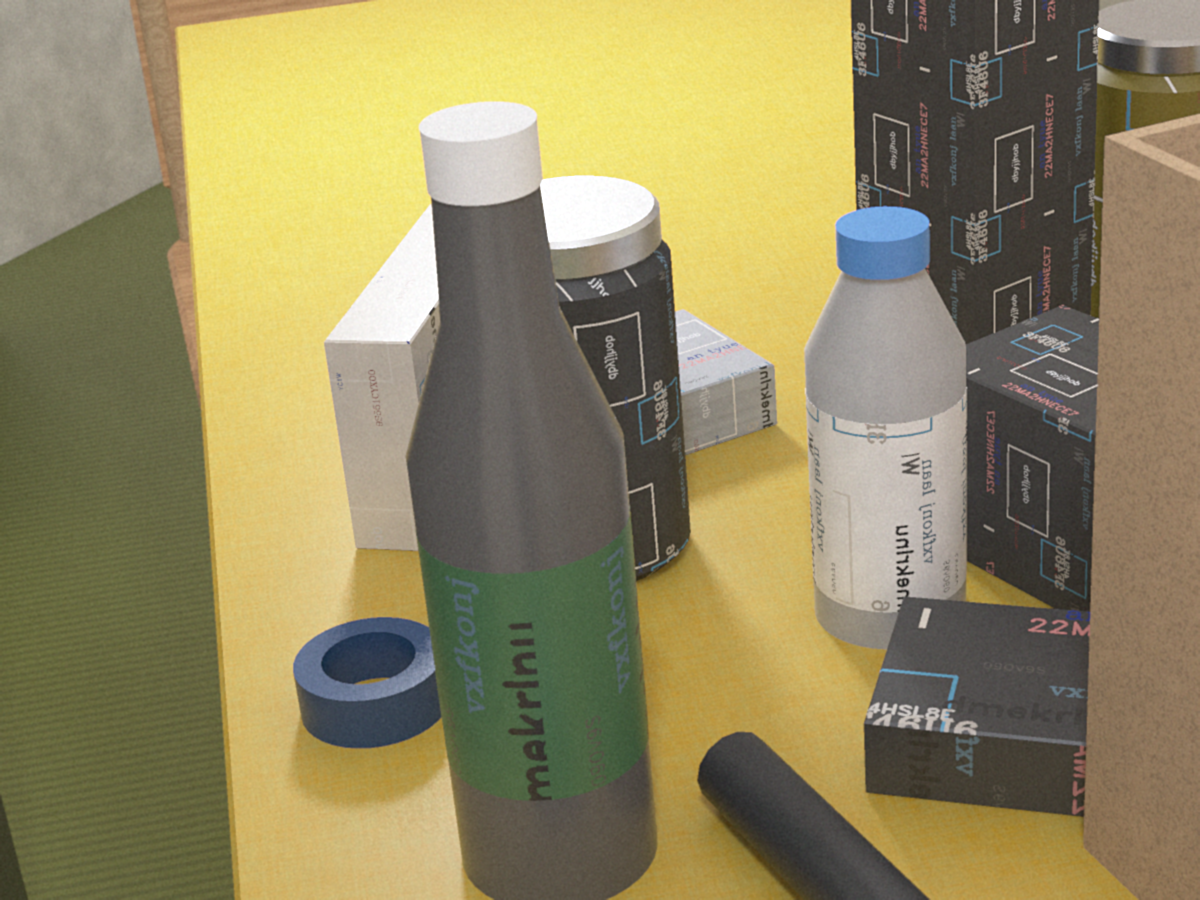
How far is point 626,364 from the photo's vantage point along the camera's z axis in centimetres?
73.2

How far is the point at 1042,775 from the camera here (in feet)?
2.074

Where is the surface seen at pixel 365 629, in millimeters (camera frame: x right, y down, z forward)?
(-81, 62, 728)

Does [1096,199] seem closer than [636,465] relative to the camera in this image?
No

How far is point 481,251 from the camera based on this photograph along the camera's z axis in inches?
21.18

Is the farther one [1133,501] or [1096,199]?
[1096,199]

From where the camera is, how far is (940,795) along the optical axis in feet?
2.121

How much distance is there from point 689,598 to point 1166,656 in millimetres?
239

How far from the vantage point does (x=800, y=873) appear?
59.7 centimetres

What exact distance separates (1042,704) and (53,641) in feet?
6.227

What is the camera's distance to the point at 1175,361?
1.701 ft

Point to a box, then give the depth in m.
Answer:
(982, 707), 0.643 m

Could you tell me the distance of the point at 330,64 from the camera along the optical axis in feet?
4.556

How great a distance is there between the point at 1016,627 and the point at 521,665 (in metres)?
0.186

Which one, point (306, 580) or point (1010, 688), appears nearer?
point (1010, 688)

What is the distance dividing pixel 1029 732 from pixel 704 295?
1.359 feet

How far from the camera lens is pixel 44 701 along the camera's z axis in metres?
2.272

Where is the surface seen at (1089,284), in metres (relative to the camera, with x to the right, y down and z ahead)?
(0.205, -0.069, 0.887)
